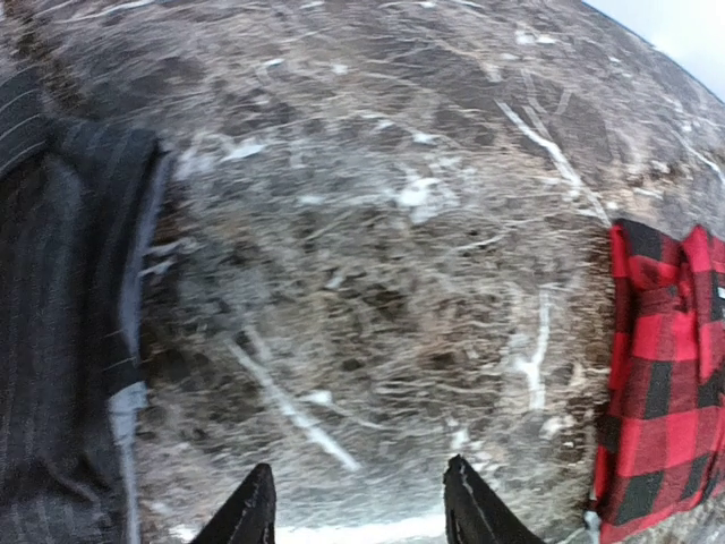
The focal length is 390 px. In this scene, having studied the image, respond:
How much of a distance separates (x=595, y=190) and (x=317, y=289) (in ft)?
0.68

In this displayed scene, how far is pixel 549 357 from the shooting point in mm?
207

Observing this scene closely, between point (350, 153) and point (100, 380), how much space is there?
0.505 feet

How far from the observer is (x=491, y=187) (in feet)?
0.69

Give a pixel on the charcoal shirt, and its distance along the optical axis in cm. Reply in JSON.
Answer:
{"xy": [57, 341], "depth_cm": 10.1}

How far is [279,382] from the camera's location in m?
0.17

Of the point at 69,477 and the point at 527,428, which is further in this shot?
the point at 527,428

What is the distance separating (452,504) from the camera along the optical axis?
0.08m

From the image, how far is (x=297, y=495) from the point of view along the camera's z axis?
165mm

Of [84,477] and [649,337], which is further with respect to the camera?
[649,337]

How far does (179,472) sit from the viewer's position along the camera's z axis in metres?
0.15

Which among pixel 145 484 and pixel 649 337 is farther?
pixel 649 337

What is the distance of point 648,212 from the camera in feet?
0.82

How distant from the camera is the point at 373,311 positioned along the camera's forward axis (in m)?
0.18

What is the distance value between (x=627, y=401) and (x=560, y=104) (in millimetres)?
207

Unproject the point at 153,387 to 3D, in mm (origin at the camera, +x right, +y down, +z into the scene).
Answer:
(-91, 52, 156)

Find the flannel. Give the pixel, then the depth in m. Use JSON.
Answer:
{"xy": [663, 375], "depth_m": 0.189}

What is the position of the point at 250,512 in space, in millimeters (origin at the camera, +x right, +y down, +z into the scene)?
(-21, 50, 69)

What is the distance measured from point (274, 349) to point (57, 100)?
0.18 metres
